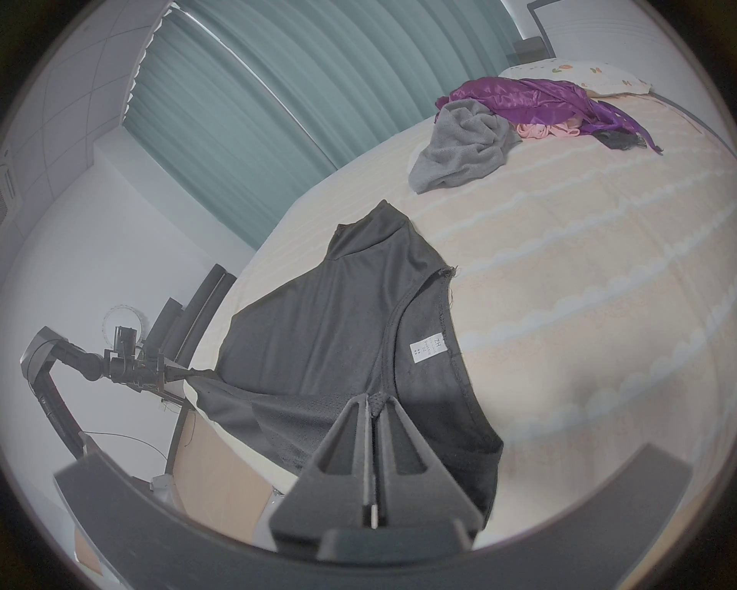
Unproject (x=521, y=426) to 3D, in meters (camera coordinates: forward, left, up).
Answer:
(0.094, -0.099, -0.084)

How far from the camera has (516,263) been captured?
16.6cm

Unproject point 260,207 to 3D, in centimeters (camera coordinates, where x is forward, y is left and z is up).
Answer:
(187.5, 116.1, 93.5)

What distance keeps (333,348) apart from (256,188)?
2.129m

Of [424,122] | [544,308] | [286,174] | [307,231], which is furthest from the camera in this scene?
[286,174]

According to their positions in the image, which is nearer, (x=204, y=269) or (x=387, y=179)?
(x=387, y=179)

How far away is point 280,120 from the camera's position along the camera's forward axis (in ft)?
3.816

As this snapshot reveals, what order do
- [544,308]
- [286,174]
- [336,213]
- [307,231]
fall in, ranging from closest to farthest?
[544,308] < [336,213] < [307,231] < [286,174]

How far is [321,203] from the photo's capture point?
30.20 inches

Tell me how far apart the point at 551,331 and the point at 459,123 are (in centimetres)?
34.7

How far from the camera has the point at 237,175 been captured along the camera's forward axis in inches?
62.09

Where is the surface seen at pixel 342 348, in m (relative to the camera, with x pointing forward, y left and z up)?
(0.230, 0.031, -0.063)

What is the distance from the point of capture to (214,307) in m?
1.840

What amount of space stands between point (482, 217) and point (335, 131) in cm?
152.8

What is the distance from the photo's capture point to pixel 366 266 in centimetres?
30.0

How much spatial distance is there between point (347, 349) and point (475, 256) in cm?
17.8

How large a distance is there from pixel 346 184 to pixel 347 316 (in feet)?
2.209

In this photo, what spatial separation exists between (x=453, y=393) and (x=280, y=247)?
0.771 metres

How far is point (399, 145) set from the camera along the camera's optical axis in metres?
0.705

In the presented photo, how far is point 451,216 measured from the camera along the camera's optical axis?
0.259 meters

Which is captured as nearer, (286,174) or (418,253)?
(418,253)

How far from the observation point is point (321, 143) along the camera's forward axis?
1286 millimetres

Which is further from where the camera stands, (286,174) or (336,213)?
(286,174)
